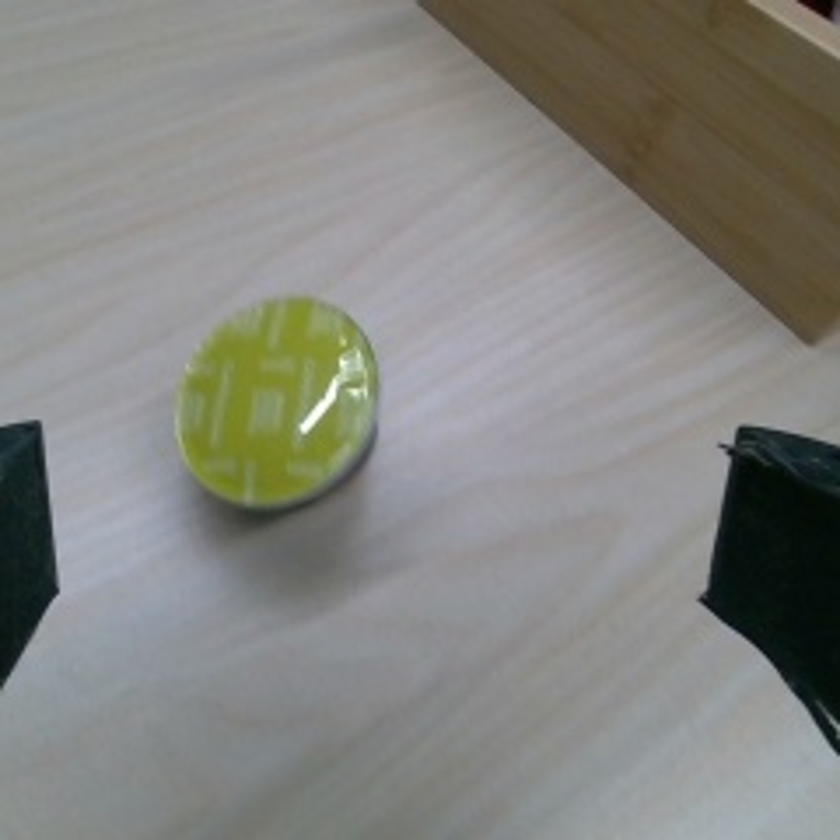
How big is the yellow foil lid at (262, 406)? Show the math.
Actual span ≈ 4.9 cm
Endpoints: (176, 406), (376, 406)
Span in pixels = 376 − 176 = 200 px
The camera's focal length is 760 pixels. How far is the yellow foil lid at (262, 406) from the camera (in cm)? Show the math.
Depth = focal length × actual span / span in pixels = 760 × 4.9 / 200 = 18.6 cm
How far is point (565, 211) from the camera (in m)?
0.274
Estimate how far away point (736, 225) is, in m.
0.250
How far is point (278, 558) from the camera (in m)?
0.196
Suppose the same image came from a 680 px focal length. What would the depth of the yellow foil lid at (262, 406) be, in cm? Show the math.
Depth = focal length × actual span / span in pixels = 680 × 4.9 / 200 = 16.7 cm
